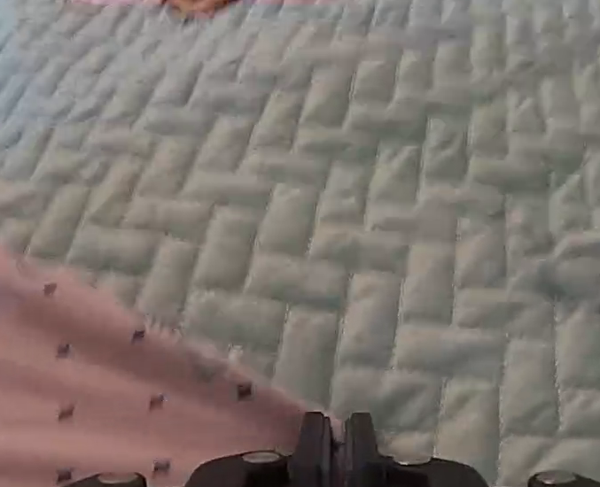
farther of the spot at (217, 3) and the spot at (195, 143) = the spot at (217, 3)
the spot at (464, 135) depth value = 23.1 cm
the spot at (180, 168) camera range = 22.3 cm
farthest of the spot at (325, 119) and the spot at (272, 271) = the spot at (325, 119)
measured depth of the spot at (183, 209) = 21.0 cm
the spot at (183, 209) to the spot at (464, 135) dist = 10.2 cm
